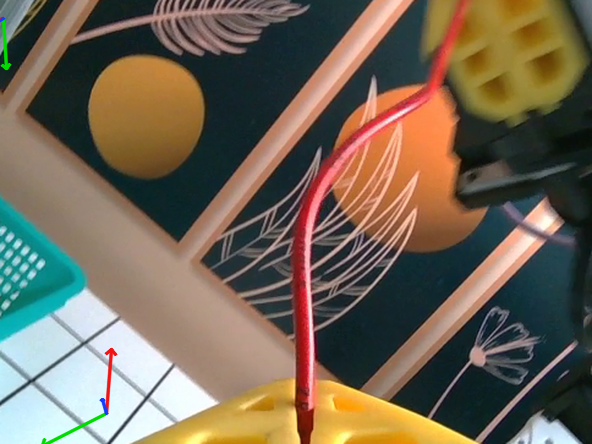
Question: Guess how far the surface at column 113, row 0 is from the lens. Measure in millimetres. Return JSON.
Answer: {"result_mm": 685}

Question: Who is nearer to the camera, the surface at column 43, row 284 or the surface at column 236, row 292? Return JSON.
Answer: {"result": "surface at column 43, row 284"}

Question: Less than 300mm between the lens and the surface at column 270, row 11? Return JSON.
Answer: {"result": false}

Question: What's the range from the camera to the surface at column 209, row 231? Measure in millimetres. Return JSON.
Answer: {"result_mm": 717}

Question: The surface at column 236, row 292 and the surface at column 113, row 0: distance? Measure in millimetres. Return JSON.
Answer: {"result_mm": 457}

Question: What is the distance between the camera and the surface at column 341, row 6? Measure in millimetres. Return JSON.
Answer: {"result_mm": 651}

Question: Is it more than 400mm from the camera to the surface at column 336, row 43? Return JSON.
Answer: {"result": true}

